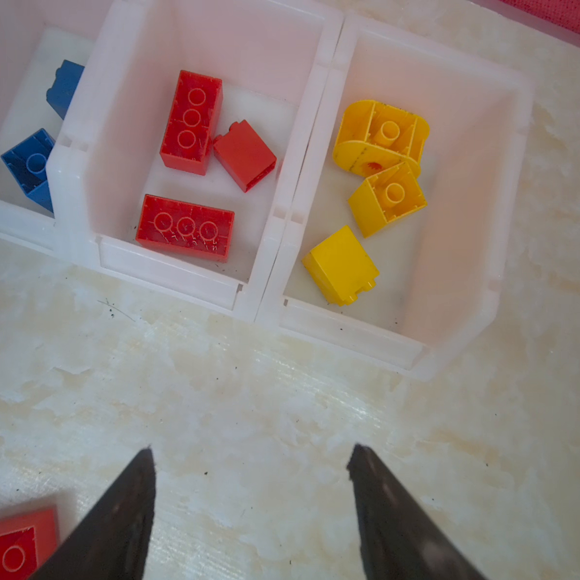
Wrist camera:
> If the robot moves its gripper to the right, does the gripper move away from the four-stud yellow brick at (387, 198)?
no
> If the glossy red square plastic brick at (188, 228) stays put, which way does the four-stud yellow brick at (387, 198) go to reach it, right or left?
left
> Seen in this image, does the gripper lie left or right of the yellow lego at (338, 263)?
left
> Does moving the gripper forward 0.08 m result in the fingertips passing the four-stud yellow brick at (387, 198)?
no
